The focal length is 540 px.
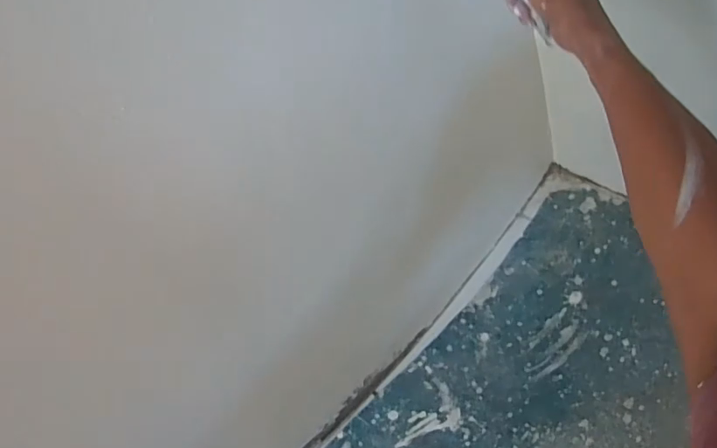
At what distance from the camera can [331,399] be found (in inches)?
29.60

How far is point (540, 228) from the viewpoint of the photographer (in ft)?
2.839

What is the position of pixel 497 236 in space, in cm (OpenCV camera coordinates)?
(23.1, 2.5, 88.1)

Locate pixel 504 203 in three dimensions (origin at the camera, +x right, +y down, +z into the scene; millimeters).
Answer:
(239, -30, 858)

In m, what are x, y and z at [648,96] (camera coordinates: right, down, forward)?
(0.218, -0.086, 0.350)

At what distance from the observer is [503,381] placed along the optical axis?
2.430 ft

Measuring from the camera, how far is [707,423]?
231 mm

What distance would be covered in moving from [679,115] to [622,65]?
0.064m

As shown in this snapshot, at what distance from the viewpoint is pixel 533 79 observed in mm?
761

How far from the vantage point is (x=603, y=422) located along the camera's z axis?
25.08 inches

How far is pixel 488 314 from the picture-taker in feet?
2.661

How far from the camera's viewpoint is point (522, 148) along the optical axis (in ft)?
2.693

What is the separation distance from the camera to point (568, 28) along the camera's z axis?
1.332 ft
